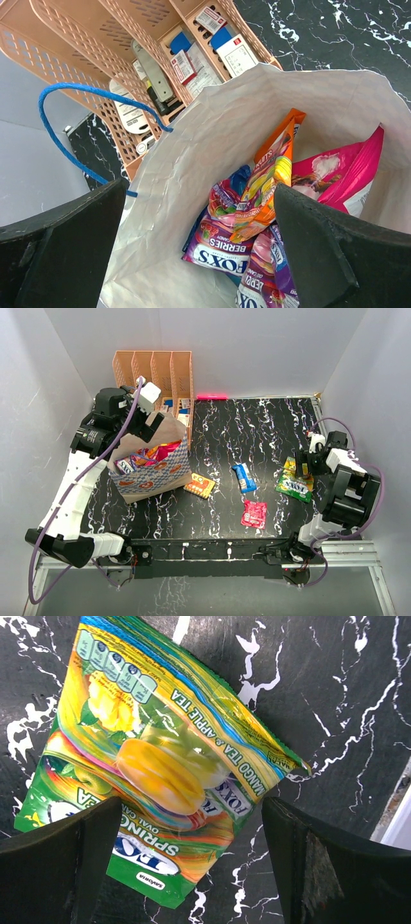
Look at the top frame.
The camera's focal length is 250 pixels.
Q1. Determine whether the gripper is lined up with the paper bag seen at (212, 122) to a tolerance of 50 mm.
A1. no

Q2. If the end effector travels 70 mm straight along where it's pointed, does it stop short of the paper bag seen at (212, 122)?
A2. yes

